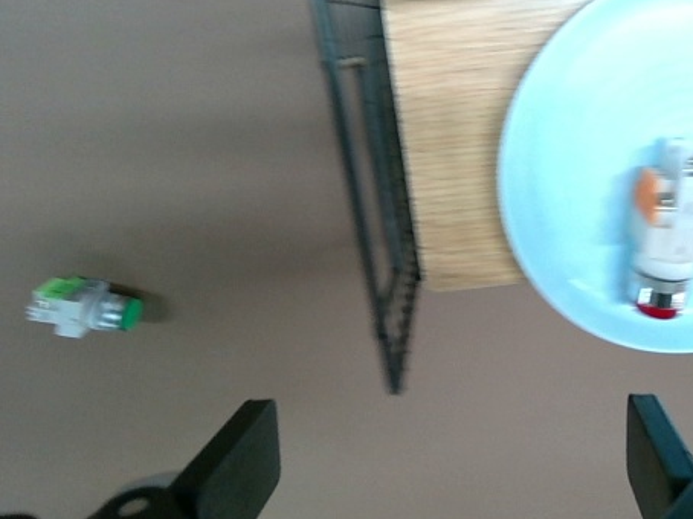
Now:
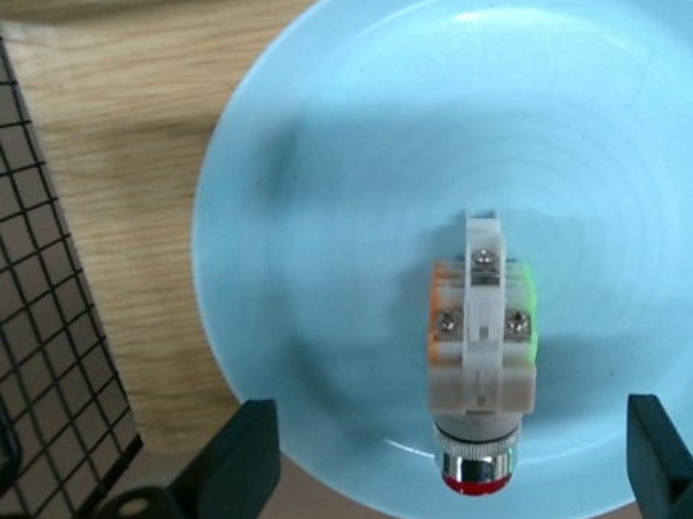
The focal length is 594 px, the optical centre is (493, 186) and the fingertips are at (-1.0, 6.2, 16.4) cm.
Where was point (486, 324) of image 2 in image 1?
out of view
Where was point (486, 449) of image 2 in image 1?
[673, 286]
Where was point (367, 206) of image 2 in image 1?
[599, 130]
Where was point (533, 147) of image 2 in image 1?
out of view
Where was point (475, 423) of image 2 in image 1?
[670, 268]
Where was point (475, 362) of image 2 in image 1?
[682, 225]
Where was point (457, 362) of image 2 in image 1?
[668, 225]
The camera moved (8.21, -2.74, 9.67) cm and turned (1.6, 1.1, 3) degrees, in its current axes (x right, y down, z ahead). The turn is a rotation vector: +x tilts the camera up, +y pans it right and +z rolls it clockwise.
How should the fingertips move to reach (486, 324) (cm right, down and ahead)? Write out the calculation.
In image 1: out of view, so can't triangulate
Depth by eye: about 15.8 cm
Right of the camera = (x - centre x) * depth / focal length = (486 - 493) * 15.8 / 594 = -0.2 cm
Down from the camera = (y - centre y) * depth / focal length = (324 - 186) * 15.8 / 594 = 3.7 cm
From the fingertips = (right, down, depth) - fingertips = (-0.2, 3.7, 15.8) - (-1.0, 6.2, 16.4) = (0.8, -2.5, -0.6) cm
Between the fingers? no
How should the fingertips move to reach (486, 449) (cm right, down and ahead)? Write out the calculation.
In image 1: (673, 286)
Lens distortion: small
With the camera's turn undone = (673, 286) rotated by (-1.6, -1.1, -3) degrees = (667, 293)
Shift in x = 667 - 486 = 181 px
Pixels from centre = 667 - 493 = 174 px
Depth = (focal length * move right - pixels from centre * move ahead) / shift = (594 * 8.21 - 174 * 9.67) / 181 = (4876.74 - 1682.58) / 181 = 3194.16 / 181 = 17.6 cm
Right of the camera = (x - centre x) * depth / focal length = (486 - 493) * 17.6 / 594 = -0.2 cm
Down from the camera = (y - centre y) * depth / focal length = (449 - 186) * 17.6 / 594 = 7.8 cm
From the fingertips = (right, down, depth) - fingertips = (-0.2, 7.8, 17.6) - (-1.0, 6.2, 16.4) = (0.8, 1.6, 1.2) cm
Between the fingers? maybe
